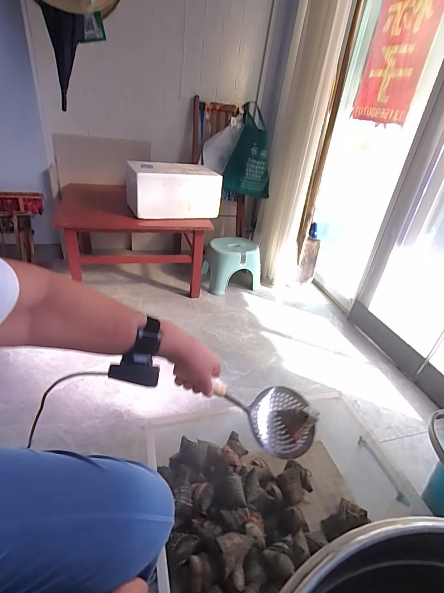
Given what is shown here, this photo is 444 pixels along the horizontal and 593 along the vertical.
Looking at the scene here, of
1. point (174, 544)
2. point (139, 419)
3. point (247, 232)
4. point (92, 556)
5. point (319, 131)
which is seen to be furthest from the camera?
point (247, 232)

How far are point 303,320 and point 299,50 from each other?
1.294 metres

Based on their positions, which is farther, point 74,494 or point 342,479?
point 342,479

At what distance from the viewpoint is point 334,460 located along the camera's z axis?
100.1cm

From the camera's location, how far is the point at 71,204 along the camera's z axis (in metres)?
1.662

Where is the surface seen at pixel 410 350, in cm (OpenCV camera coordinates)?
(81.2, 23.3, 140.4)

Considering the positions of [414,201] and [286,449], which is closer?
[286,449]

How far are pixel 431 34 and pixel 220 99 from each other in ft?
3.693

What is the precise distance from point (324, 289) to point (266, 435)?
4.543 feet

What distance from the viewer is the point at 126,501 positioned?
0.379 metres

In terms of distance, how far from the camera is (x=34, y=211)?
171.0 centimetres

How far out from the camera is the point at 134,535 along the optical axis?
0.370 m

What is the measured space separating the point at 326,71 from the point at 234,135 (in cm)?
69.2

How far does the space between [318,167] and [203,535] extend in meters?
1.702

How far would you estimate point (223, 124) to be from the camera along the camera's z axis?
1.940m

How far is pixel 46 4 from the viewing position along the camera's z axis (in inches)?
47.51

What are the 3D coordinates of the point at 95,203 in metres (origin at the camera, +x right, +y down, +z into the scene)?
(-0.646, -0.472, 1.655)

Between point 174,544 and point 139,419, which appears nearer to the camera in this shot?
point 174,544

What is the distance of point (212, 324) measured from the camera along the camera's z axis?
5.080ft

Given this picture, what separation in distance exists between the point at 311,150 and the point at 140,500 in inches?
72.32

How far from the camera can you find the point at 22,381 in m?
1.133

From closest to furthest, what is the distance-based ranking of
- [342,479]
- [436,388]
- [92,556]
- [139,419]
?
[92,556]
[342,479]
[139,419]
[436,388]

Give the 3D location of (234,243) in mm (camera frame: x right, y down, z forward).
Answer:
(70, -300, 1849)
